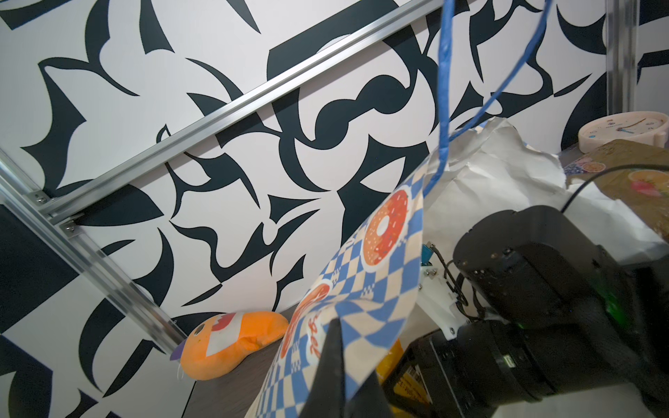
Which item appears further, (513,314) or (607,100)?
(607,100)

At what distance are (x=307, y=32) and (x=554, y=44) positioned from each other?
1.809 feet

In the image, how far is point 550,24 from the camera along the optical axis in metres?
0.510

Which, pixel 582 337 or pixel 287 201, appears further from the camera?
pixel 287 201

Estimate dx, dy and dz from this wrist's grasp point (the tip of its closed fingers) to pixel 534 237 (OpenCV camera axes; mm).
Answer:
(106, -31, 35)

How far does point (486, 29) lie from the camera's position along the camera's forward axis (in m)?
0.491

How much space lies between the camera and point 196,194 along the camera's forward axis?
474 millimetres

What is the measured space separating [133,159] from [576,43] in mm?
952

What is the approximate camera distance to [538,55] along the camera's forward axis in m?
0.527

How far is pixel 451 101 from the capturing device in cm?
52.2

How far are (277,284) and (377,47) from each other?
53.6 centimetres

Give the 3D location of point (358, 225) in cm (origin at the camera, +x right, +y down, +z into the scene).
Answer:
(3.6, 5.6, 56.3)

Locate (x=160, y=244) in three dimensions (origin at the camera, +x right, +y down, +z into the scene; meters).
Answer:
(-0.385, 0.087, 0.487)

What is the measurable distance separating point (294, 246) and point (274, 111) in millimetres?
279

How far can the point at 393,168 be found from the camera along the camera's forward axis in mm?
541

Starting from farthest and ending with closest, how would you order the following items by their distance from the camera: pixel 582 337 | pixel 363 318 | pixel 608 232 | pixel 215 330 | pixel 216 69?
pixel 215 330, pixel 216 69, pixel 608 232, pixel 582 337, pixel 363 318

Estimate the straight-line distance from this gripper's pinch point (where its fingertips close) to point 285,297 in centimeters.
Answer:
53.7

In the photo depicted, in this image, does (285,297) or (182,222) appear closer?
(182,222)

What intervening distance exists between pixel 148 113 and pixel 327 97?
1.068 feet

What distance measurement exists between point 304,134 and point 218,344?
40.8 centimetres

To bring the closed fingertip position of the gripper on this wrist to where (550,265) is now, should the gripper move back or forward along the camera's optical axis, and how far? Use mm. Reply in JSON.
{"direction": "forward", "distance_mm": 37}

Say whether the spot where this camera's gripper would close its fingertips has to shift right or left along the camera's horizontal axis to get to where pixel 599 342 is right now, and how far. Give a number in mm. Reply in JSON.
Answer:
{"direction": "right", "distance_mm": 144}

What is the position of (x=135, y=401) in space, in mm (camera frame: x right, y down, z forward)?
(-389, 351, 434)

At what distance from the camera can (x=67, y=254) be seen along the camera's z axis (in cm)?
42.9

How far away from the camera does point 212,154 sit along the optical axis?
0.458 m

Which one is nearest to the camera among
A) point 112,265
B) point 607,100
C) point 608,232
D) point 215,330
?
point 608,232

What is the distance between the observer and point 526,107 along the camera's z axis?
55.7 cm
